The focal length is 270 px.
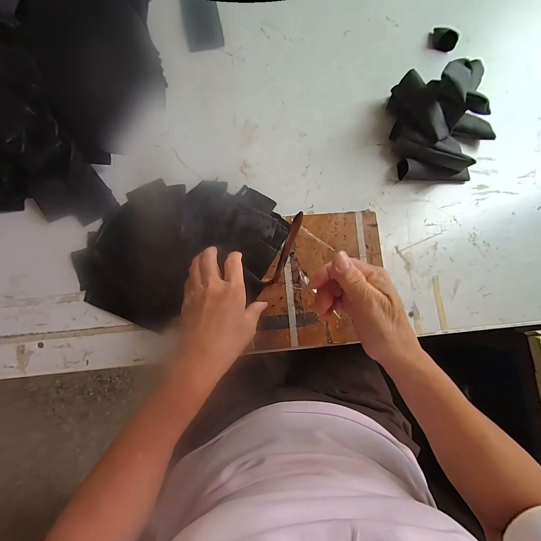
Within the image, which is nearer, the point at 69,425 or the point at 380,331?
the point at 380,331

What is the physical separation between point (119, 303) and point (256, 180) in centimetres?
25.3

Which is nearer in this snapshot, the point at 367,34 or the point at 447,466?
the point at 447,466

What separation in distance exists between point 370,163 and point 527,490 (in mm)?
400

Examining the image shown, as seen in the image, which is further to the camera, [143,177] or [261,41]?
[261,41]

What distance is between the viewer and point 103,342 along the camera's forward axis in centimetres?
34.5

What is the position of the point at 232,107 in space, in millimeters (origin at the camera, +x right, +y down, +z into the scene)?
(-58, -249, 404)

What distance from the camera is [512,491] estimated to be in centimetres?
22.8

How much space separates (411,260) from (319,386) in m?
0.231

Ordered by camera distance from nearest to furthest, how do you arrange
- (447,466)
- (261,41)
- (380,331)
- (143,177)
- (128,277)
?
(380,331) → (447,466) → (128,277) → (143,177) → (261,41)

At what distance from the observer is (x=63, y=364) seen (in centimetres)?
34.0

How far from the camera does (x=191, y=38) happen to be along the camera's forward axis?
0.415 m

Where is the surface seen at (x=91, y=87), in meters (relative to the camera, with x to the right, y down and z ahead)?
(-0.245, -0.251, 0.364)

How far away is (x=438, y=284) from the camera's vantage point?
0.385 m

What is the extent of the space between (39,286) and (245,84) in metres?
0.413

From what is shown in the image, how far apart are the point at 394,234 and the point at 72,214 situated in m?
0.455

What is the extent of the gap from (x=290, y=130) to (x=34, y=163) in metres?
0.340

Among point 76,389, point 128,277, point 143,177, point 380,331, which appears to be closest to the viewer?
point 380,331

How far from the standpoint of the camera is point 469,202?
406 millimetres

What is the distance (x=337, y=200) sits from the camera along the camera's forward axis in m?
0.395

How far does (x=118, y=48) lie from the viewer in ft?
1.214

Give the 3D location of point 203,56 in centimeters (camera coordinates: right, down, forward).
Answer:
(-10.4, -33.4, 41.3)

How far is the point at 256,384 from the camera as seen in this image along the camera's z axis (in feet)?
1.294
